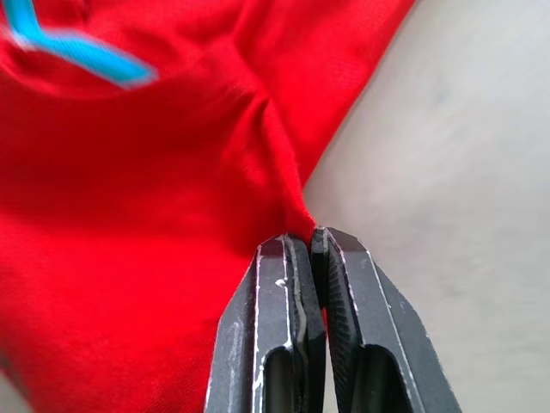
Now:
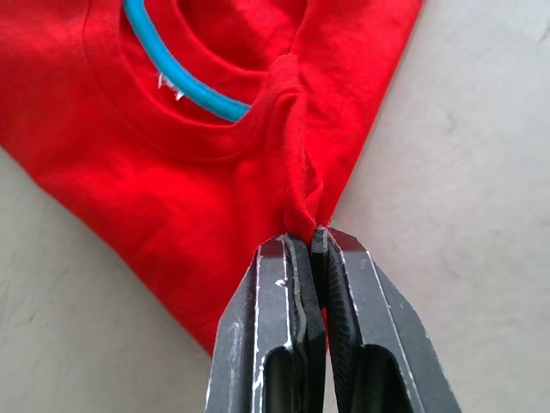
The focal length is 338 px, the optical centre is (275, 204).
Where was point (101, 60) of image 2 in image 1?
out of view
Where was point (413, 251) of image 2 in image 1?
hidden
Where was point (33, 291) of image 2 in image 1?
out of view
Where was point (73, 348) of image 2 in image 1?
out of view
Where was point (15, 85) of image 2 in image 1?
out of view
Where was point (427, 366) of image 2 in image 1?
on the gripper
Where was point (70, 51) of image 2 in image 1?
out of view
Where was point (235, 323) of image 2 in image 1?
on the gripper
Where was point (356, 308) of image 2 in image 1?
on the gripper
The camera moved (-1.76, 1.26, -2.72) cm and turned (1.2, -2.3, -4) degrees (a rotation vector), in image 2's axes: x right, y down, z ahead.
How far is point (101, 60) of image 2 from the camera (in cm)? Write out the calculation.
In image 1: out of view, so can't triangulate
Depth by eye ≈ 14.1 cm
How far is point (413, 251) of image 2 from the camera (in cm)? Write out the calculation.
In image 1: hidden, so can't triangulate
Depth by eye ≈ 13.0 cm
